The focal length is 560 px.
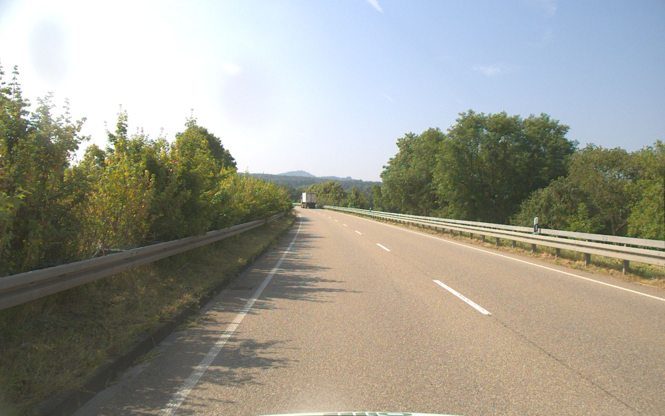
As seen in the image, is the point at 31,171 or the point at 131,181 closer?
the point at 31,171

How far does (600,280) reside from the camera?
1246 centimetres

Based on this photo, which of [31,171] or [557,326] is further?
[557,326]

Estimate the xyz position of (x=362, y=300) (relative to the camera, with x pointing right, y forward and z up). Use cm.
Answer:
(42, 951, -154)

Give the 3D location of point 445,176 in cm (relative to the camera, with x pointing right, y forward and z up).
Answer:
(1405, 7272, 348)

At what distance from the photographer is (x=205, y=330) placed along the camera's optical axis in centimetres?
701

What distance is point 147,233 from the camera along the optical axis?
975 centimetres

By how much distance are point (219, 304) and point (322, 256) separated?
8.79 m

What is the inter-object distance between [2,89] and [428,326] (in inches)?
226

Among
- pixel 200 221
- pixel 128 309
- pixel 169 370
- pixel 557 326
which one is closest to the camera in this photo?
pixel 169 370

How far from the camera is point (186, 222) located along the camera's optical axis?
1100cm

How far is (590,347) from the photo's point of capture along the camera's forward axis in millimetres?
6316

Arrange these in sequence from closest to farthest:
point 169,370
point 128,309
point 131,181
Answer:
point 169,370
point 128,309
point 131,181

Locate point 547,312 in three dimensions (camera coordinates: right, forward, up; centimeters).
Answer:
(319, 852, -157)

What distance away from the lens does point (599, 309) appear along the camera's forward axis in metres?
8.84

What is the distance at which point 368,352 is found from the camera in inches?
238

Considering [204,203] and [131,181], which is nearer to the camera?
[131,181]

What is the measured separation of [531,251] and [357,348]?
1568 cm

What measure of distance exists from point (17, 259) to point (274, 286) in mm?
5788

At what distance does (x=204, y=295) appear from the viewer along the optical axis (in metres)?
8.64

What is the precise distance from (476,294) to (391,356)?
481cm

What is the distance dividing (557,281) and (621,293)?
175cm

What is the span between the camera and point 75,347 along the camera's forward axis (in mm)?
5064
